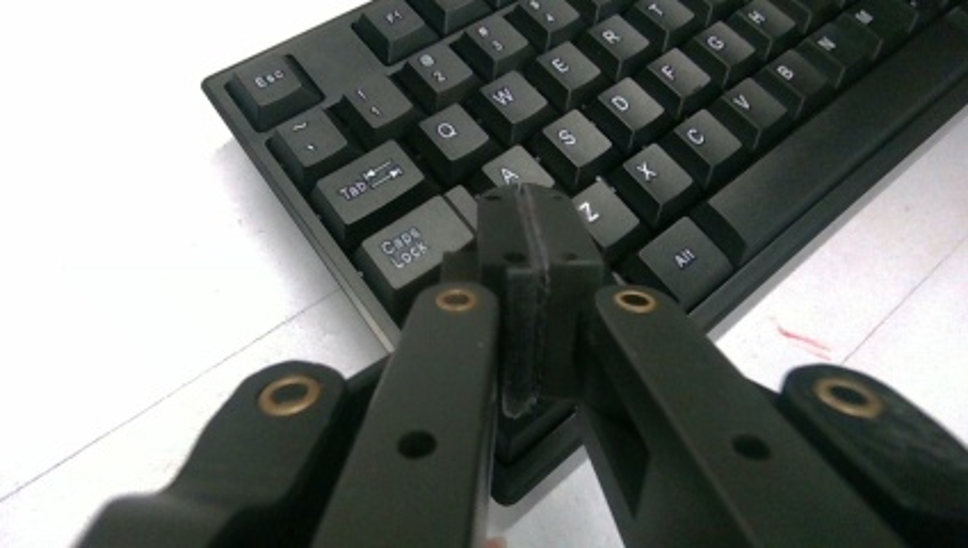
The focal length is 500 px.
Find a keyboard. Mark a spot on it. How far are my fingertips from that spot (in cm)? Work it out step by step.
Where the fingertips would meet: pixel (506, 252), depth ≈ 10.8 cm
Keyboard: pixel (713, 117), depth ≈ 12.7 cm
Forward = object depth - fingertip depth = 12.7 - 10.8 = 1.9 cm
Right of the fingertips ≈ 5.4 cm
Down from the fingertips ≈ -3.6 cm
Straight-line distance = √(forward² + right² + down²) = √(1.9² + 5.4² + (-3.6)²) = 6.8 cm
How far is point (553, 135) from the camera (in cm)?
12.1
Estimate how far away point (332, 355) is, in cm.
11.7
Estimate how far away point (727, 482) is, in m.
0.04
